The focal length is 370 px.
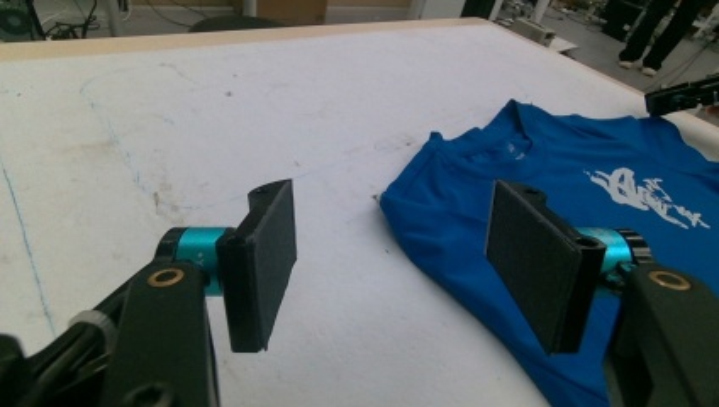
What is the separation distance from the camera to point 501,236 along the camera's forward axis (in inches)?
4.04

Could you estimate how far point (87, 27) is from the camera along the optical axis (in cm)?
154.4

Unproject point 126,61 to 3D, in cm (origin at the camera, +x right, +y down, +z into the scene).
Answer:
(-19.5, -11.8, 30.4)

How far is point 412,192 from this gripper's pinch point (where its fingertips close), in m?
0.135

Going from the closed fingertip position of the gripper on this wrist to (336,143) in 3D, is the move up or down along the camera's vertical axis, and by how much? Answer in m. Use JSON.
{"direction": "up", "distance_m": 0.047}

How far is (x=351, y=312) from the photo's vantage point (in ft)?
0.575

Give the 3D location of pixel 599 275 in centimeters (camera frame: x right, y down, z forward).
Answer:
(5.0, 1.5, 7.6)

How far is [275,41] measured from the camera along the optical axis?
39.6cm

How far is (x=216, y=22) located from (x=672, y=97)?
101.0cm

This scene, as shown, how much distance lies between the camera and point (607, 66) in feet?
9.269

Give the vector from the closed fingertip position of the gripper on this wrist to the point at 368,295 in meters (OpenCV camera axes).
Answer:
(-0.005, 0.044, 0.072)

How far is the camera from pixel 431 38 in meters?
0.508

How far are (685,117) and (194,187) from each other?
597mm

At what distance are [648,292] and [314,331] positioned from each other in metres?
0.130

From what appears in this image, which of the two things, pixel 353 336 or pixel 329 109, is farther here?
pixel 329 109

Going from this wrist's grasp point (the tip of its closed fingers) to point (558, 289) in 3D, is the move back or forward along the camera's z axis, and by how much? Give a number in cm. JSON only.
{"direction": "back", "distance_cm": 3.6}

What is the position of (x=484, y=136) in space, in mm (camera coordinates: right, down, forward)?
(108, -58, 319)

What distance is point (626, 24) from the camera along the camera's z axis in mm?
3479

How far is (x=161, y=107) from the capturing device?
0.266 metres

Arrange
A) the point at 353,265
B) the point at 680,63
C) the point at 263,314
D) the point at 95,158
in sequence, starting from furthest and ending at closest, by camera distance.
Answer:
1. the point at 680,63
2. the point at 95,158
3. the point at 353,265
4. the point at 263,314

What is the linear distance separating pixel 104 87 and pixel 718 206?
0.508 m

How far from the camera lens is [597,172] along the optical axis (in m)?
0.320

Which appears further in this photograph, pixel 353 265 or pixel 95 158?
pixel 95 158

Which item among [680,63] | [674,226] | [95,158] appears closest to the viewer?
[95,158]

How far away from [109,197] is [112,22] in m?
1.620

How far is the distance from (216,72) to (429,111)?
19.5 cm

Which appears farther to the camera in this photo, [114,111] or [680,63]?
[680,63]
